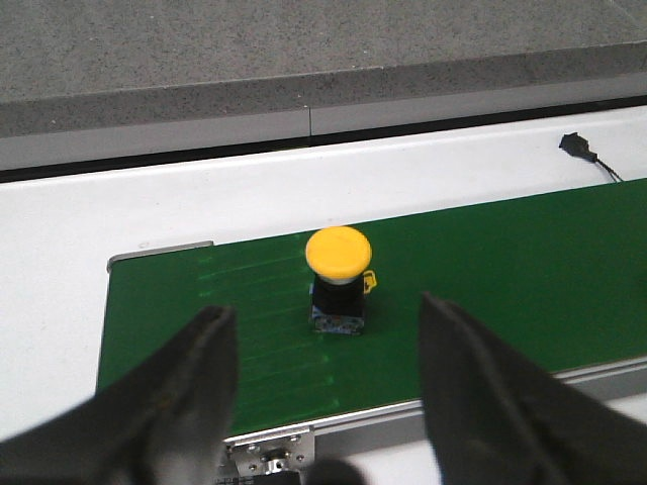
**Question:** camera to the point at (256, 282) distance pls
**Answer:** 14.2 inches.

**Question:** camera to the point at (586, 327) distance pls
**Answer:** 13.1 inches.

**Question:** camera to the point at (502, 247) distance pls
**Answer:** 15.0 inches.

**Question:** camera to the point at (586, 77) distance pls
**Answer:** 22.5 inches.

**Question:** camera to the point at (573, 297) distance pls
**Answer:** 13.7 inches.

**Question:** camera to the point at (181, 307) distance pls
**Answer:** 13.7 inches.

